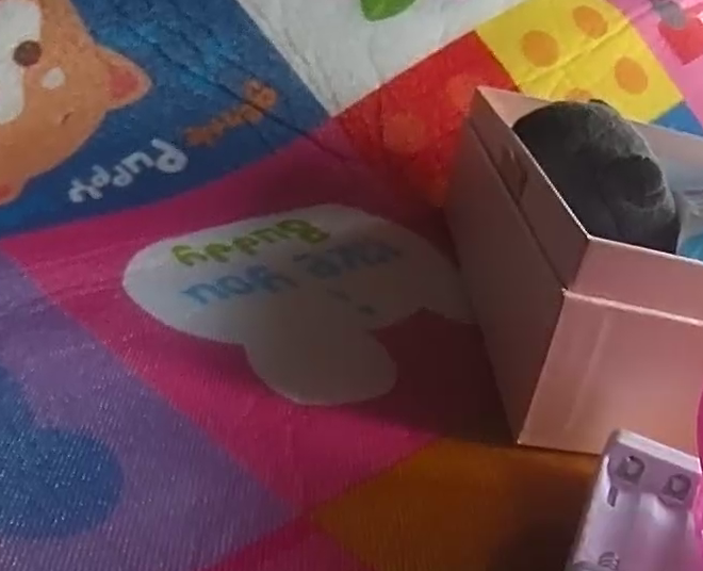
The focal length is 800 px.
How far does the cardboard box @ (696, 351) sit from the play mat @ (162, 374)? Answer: ~16.3 cm
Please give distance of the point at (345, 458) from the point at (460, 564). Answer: About 4.9 cm.
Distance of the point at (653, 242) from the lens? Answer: Estimated at 29.0 cm.
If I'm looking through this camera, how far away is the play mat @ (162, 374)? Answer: I'd estimate 24.7 cm.
